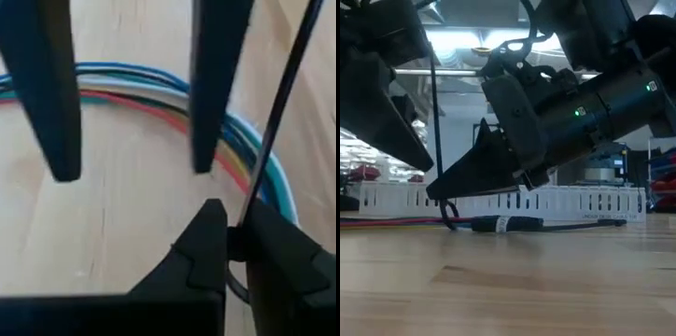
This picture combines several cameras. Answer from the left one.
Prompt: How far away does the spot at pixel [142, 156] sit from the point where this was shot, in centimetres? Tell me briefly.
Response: Looking through the camera, the spot at pixel [142, 156] is about 17.6 cm away.

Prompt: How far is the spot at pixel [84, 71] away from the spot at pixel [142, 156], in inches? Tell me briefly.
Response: From the spot at pixel [84, 71] to the spot at pixel [142, 156] it is 3.0 in.

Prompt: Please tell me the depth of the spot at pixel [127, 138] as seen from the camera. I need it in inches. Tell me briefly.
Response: The distance between the lens and the spot at pixel [127, 138] is 7.3 in.

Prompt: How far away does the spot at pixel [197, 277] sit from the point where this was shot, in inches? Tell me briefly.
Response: The distance from the camera to the spot at pixel [197, 277] is 2.5 in.

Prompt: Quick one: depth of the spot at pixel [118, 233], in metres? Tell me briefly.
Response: Along the camera's viewing axis, the spot at pixel [118, 233] is 0.151 m out.

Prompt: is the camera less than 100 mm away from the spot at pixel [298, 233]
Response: yes

